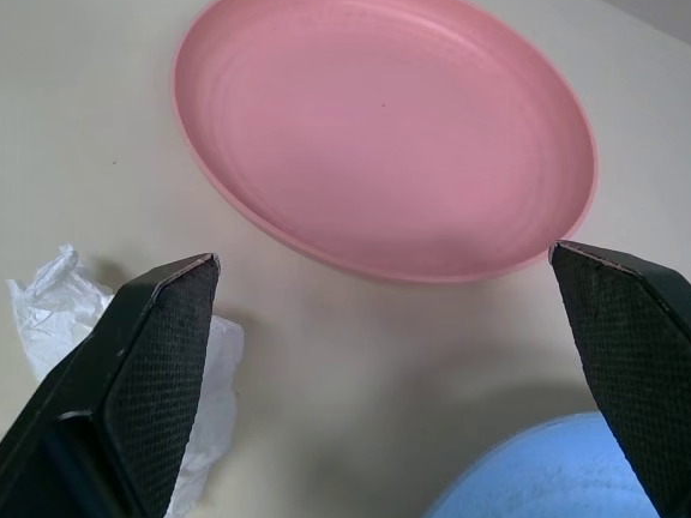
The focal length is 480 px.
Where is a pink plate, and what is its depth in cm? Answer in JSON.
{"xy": [385, 121], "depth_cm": 24.2}
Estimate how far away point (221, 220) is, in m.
0.188
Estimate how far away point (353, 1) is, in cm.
26.6
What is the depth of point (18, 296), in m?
0.145
